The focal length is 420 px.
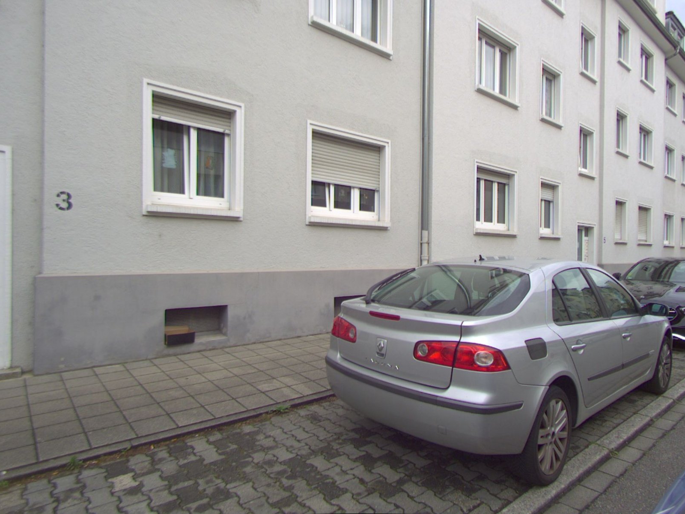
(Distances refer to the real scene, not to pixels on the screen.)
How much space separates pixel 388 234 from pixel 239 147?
316 centimetres

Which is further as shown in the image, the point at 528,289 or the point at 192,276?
the point at 192,276

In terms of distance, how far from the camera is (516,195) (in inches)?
408

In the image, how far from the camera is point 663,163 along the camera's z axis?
1770 cm

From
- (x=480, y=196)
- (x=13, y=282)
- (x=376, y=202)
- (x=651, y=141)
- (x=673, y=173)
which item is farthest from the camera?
(x=673, y=173)

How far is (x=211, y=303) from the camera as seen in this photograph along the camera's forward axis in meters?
5.79

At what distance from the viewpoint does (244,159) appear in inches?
242

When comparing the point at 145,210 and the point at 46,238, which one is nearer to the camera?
the point at 46,238

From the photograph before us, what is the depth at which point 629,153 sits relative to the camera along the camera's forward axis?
15072mm

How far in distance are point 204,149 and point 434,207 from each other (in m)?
4.44

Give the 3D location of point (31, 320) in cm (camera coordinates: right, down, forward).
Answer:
(-337, 66, 479)

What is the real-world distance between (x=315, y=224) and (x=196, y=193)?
6.08ft

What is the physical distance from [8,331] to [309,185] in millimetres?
4458

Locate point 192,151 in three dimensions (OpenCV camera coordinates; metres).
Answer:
(-2.06, -1.40, 5.92)

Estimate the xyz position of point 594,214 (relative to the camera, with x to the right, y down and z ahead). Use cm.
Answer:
(820, -132, 1346)

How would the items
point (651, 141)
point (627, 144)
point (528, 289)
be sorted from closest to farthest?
point (528, 289) → point (627, 144) → point (651, 141)

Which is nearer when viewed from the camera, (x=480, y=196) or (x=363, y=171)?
(x=363, y=171)

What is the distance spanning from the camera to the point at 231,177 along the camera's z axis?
6184 mm

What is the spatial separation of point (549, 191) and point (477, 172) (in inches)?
148

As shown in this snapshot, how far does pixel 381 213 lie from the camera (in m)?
8.01

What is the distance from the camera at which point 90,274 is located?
4.99m

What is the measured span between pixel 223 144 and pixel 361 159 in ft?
8.38

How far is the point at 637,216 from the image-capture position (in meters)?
15.7
